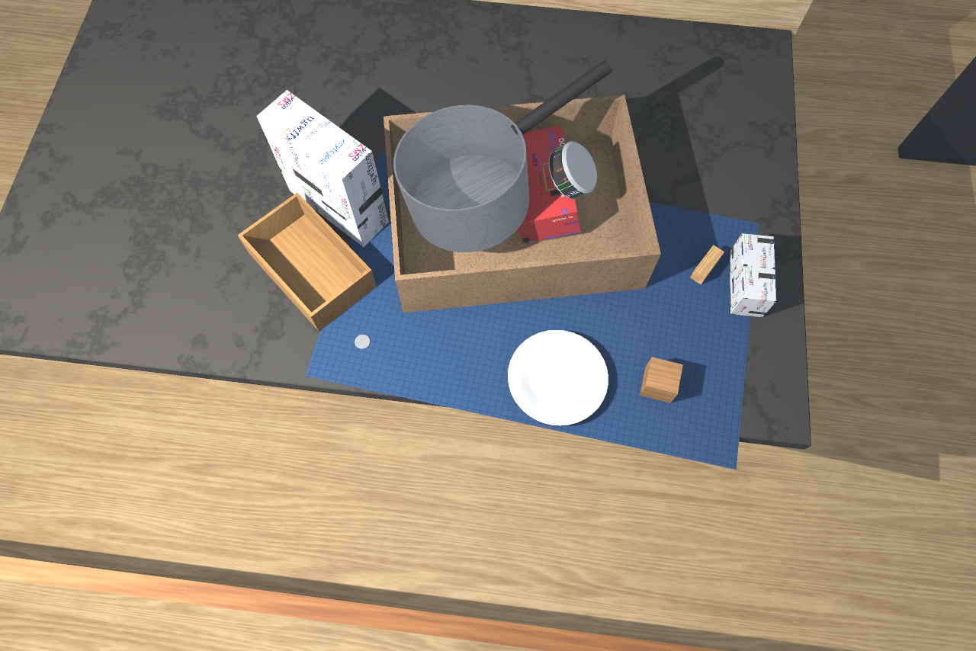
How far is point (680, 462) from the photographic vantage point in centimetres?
175.4

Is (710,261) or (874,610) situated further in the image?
(874,610)

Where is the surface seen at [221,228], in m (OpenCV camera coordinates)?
(-0.456, -0.166, 1.260)

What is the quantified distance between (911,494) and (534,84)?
1.289 m

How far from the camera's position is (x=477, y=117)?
3.793 feet

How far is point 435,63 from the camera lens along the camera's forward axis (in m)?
1.398

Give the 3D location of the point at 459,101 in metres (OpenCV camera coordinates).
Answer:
(-0.053, -0.415, 1.364)

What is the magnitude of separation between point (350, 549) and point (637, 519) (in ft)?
2.170

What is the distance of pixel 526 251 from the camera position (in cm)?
124.1

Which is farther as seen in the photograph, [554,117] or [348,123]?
[348,123]

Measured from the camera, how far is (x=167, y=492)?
172.3 cm

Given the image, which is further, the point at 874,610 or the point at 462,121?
the point at 874,610

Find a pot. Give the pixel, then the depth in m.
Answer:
(473,170), 1.222 m

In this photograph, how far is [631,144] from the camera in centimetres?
118.3

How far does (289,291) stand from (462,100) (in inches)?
19.66

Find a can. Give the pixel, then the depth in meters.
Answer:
[573,170], 1.129 meters

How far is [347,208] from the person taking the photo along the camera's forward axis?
1.144m

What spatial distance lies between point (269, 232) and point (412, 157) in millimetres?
276

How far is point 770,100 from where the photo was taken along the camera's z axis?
1368 mm
